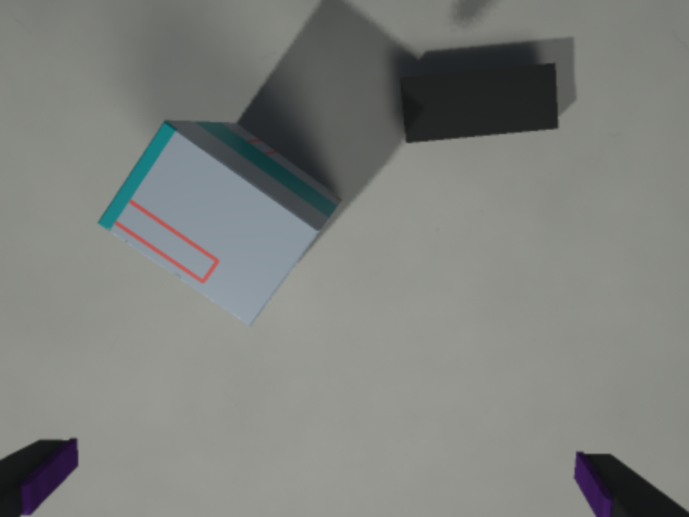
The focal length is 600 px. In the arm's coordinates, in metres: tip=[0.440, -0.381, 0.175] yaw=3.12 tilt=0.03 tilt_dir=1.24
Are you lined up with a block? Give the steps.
Block: pixel (480, 103)
Where the gripper would land: (367, 267)
Offset right in the image ≈ 0.050 m
Offset up in the image ≈ 0.084 m
Image right, in the arm's axes = (cos(yaw), sin(yaw)) = (cos(3.12), sin(3.12)) = (-1.000, 0.022)
Image up, in the arm's axes = (-sin(yaw), cos(yaw)) = (-0.022, -1.000)
Move = offset right × image right + offset up × image up = 0.050 × (-1.000, 0.022) + 0.084 × (-0.022, -1.000) = (-0.052, -0.083) m
Goal = tip + move = (0.440, -0.381) + (-0.052, -0.083) = (0.388, -0.464) m
Length of the move = √((-0.052)² + (-0.083)²) = 0.098 m
Lined up (within 0.02 m)? 0.098 ≥ 0.02, so no
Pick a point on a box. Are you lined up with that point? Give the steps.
Box: pixel (219, 211)
Where the gripper would land: (367, 267)
Offset right in the image ≈ -0.048 m
Offset up in the image ≈ 0.040 m
Image right, in the arm's axes = (cos(yaw), sin(yaw)) = (cos(3.12), sin(3.12)) = (-1.000, 0.022)
Image up, in the arm's axes = (-sin(yaw), cos(yaw)) = (-0.022, -1.000)
Move = offset right × image right + offset up × image up = -0.048 × (-1.000, 0.022) + 0.040 × (-0.022, -1.000) = (0.047, -0.041) m
Goal = tip + move = (0.440, -0.381) + (0.047, -0.041) = (0.487, -0.422) m
Length of the move = √(0.047² + (-0.041)²) = 0.062 m
Lined up (within 0.02 m)? 0.062 ≥ 0.02, so no
